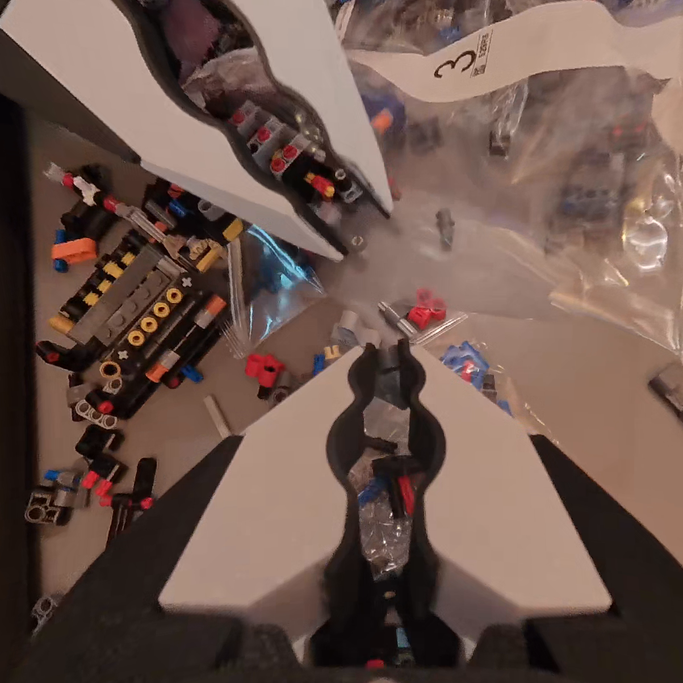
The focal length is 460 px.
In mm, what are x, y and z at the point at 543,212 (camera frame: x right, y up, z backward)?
(95, 58, -211)

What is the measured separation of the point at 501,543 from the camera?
6.7cm

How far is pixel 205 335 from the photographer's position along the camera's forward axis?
222mm

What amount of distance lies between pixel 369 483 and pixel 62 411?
15.6 centimetres

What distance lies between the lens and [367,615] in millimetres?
167

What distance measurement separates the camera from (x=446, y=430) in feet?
0.30

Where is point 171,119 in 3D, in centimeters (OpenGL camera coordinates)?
(-4.5, 5.9, -14.0)

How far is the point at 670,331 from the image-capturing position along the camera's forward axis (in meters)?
0.18

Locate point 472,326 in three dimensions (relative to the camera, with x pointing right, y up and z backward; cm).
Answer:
(6.1, 0.5, -20.4)

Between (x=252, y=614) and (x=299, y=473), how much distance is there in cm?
2.7

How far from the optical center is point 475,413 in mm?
97

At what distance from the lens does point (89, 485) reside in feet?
0.70

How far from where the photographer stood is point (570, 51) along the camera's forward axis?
185mm

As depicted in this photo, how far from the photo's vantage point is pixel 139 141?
0.467ft
